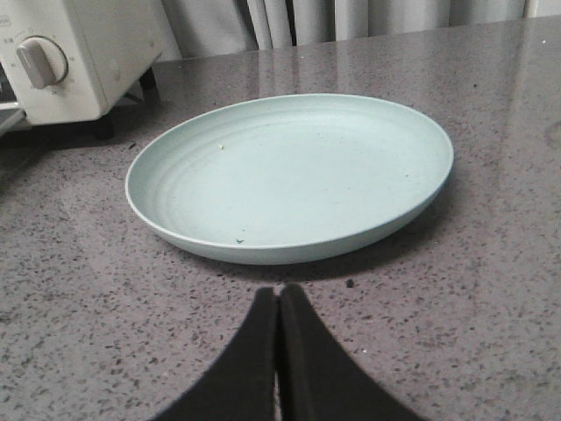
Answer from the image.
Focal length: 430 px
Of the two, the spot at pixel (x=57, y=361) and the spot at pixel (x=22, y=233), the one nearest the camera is the spot at pixel (x=57, y=361).
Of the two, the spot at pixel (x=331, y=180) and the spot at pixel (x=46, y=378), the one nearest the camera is the spot at pixel (x=46, y=378).
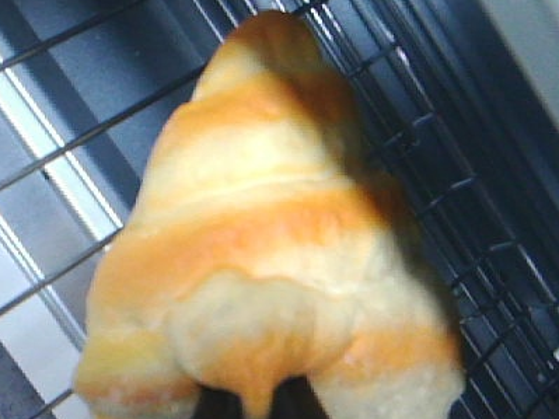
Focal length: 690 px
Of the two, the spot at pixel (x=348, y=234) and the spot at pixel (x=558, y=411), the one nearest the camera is the spot at pixel (x=348, y=234).
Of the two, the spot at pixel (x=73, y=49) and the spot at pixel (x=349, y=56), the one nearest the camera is the spot at pixel (x=73, y=49).
